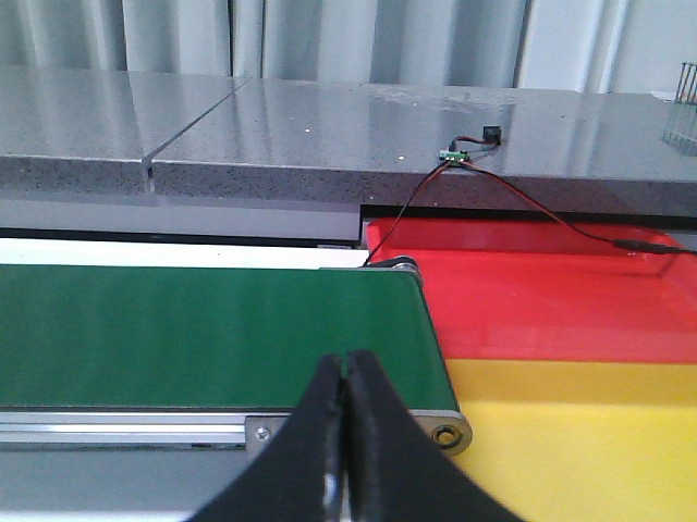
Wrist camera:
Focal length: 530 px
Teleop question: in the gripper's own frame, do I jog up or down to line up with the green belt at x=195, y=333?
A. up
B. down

B.

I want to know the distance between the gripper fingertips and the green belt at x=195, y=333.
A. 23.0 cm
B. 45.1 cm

A.

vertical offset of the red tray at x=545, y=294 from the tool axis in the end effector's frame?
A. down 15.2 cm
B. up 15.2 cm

A.

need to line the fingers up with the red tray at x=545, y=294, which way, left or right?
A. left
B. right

B.

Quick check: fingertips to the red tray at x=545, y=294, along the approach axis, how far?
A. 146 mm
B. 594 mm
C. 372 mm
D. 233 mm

C.

